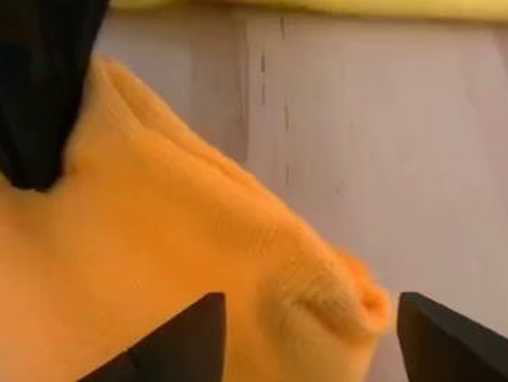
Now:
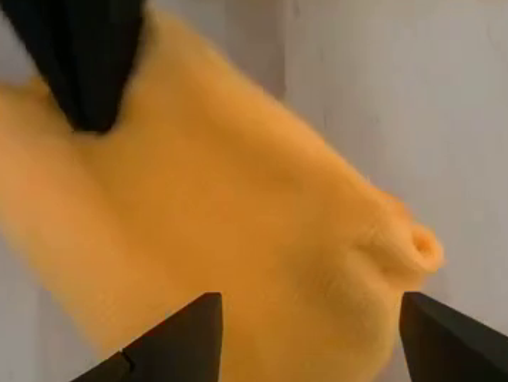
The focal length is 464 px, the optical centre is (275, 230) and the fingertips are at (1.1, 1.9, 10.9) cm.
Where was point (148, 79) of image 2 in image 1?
[93, 131]
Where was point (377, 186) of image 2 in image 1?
[331, 244]
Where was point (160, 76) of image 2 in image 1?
[106, 128]
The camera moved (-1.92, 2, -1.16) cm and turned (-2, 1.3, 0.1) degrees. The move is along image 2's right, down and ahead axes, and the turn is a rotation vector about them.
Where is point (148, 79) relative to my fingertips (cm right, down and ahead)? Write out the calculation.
Match in image 1: (93, 131)
Lens distortion: small
Without the rotation = (93, 131) rotated by (2, -1.3, -0.1) degrees = (79, 113)
Disparity in x = 79 - 148 = -69 px
Pixels from centre = 79 - 275 = -196 px
Depth = (focal length × move right - pixels from centre × move ahead) / disparity = (464 × (-1.92) - (-196) × (-1.16)) / (-69) = (-890.88 - 227.36) / (-69) = -1118.24 / (-69) = 16.2 cm
Right of the camera = (x - centre x) × depth / focal length = (148 - 275) × 16.2 / 464 = -4.4 cm
Down from the camera = (y - centre y) × depth / focal length = (79 - 230) × 16.2 / 464 = -5.3 cm
Offset = (right, down, depth) - fingertips = (-4.4, -5.3, 16.2) - (1.1, 1.9, 10.9) = (-5.5, -7.2, 5.3) cm
Between the fingers? no
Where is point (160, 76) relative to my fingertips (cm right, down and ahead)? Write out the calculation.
Match in image 1: (106, 128)
Lens distortion: small
Without the rotation = (106, 128) rotated by (2, -1.3, -0.1) degrees = (92, 110)
Disparity in x = 92 - 160 = -68 px
Pixels from centre = 92 - 275 = -183 px
Depth = (focal length × move right - pixels from centre × move ahead) / disparity = (464 × (-1.92) - (-183) × (-1.16)) / (-68) = (-890.88 - 212.28) / (-68) = -1103.16 / (-68) = 16.2 cm
Right of the camera = (x - centre x) × depth / focal length = (160 - 275) × 16.2 / 464 = -4.0 cm
Down from the camera = (y - centre y) × depth / focal length = (76 - 230) × 16.2 / 464 = -5.4 cm
Offset = (right, down, depth) - fingertips = (-4.0, -5.4, 16.2) - (1.1, 1.9, 10.9) = (-5.1, -7.3, 5.3) cm
Between the fingers? no
